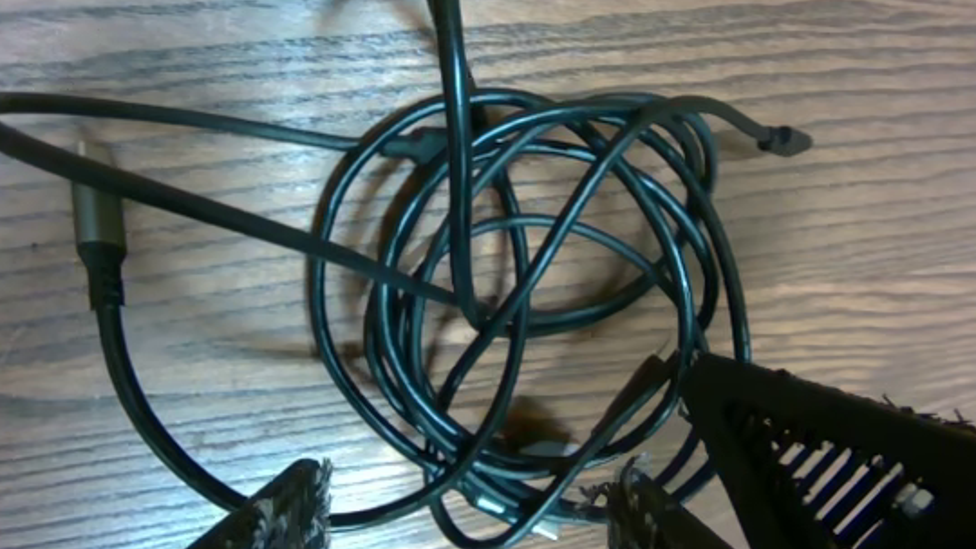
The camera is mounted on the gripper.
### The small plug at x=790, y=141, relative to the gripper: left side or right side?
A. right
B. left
A.

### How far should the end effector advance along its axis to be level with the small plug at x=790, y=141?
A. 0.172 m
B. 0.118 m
A.

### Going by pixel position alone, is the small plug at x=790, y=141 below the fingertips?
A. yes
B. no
B.

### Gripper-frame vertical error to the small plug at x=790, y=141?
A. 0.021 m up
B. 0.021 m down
A.

